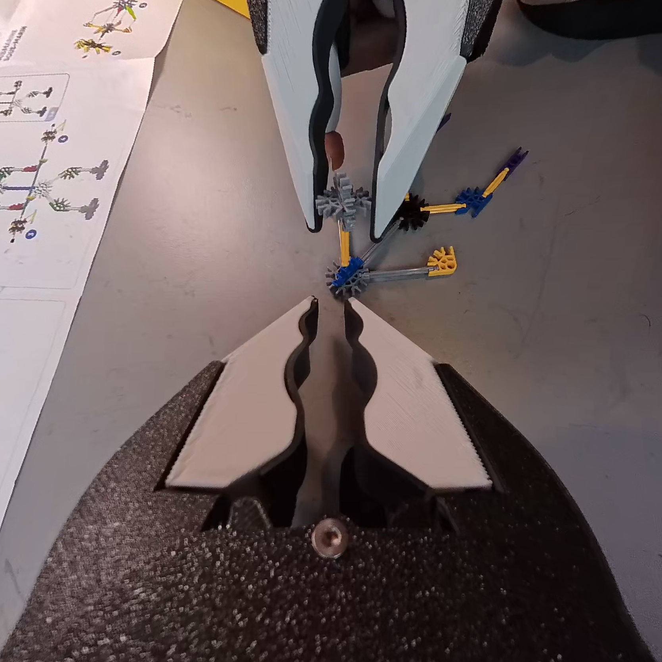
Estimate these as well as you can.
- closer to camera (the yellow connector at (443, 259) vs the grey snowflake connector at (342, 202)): The grey snowflake connector.
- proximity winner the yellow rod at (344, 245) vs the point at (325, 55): The point at (325, 55).
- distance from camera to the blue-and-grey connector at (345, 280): 162 millimeters.
